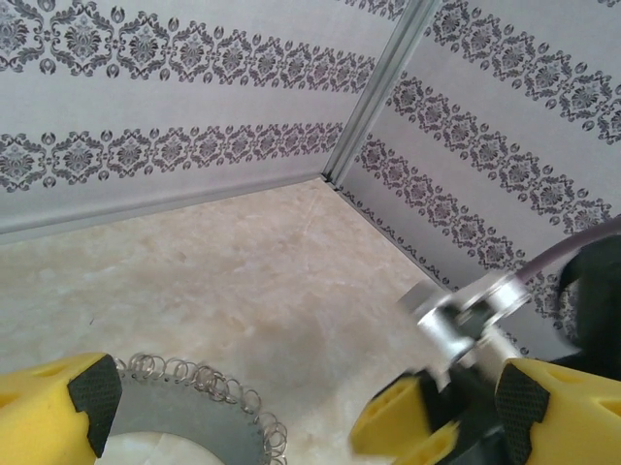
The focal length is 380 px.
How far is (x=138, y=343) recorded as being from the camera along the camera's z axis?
375mm

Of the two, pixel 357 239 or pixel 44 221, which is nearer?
pixel 44 221

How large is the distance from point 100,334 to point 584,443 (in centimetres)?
39.2

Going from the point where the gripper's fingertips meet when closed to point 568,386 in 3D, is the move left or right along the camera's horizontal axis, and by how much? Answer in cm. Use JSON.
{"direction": "right", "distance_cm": 5.1}

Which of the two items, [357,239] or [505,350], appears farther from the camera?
[357,239]

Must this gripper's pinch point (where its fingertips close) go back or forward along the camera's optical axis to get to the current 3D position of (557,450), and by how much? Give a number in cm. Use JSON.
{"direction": "back", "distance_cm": 2.1}

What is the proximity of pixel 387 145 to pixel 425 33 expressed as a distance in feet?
0.675

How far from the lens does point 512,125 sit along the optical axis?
60.6 cm

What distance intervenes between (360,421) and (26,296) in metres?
0.330

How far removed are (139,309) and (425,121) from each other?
22.56 inches

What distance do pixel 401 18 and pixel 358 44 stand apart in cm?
9.9

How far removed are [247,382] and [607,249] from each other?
0.323 metres

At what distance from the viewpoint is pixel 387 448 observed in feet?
0.849

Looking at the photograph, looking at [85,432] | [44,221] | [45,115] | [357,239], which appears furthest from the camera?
[357,239]

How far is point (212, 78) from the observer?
1.597 ft

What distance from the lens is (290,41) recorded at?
53.0cm

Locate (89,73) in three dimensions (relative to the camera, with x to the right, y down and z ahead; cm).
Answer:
(-21.6, -16.4, 38.0)

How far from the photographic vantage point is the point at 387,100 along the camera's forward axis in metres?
0.736

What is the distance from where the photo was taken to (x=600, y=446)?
0.207ft

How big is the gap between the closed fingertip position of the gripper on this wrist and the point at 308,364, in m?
0.359

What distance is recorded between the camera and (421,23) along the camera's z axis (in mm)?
648

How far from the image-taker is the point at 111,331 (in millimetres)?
373

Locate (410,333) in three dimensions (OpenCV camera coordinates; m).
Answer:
(0.151, 0.139, 0.539)

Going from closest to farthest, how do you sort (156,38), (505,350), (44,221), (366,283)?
1. (505,350)
2. (156,38)
3. (44,221)
4. (366,283)

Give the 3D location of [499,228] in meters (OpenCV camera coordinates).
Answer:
(0.338, -0.013, 0.658)

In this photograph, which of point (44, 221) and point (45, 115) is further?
point (44, 221)

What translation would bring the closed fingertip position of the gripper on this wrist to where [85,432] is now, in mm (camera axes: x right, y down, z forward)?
(-48, 9, -12)
